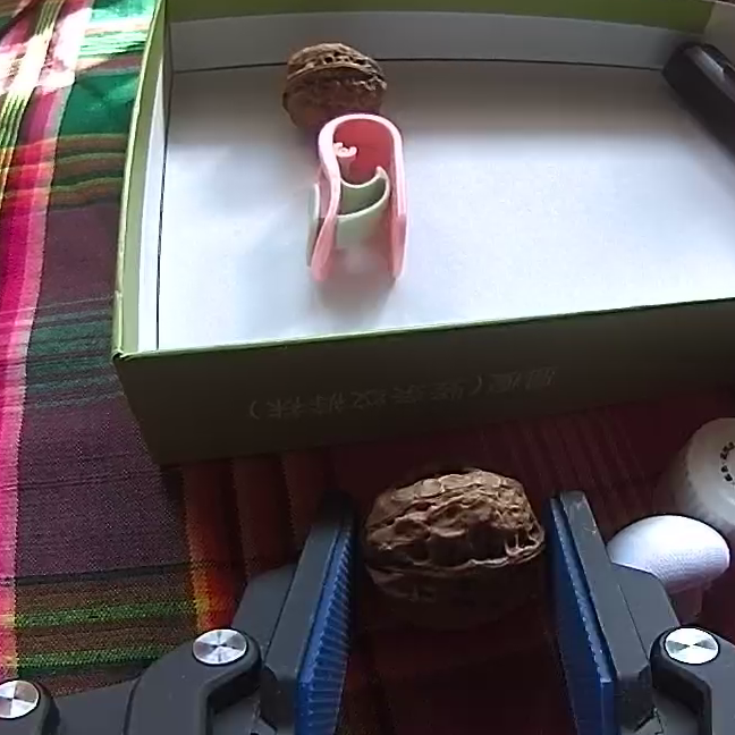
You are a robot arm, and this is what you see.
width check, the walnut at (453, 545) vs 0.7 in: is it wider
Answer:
Yes.
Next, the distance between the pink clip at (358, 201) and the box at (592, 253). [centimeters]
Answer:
My estimate is 6.4 cm.
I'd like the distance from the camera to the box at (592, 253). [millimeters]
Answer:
I'd estimate 185 mm.
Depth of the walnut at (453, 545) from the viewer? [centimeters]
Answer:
10.5 cm from the camera.
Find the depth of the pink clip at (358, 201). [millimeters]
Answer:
Close to 168 mm.
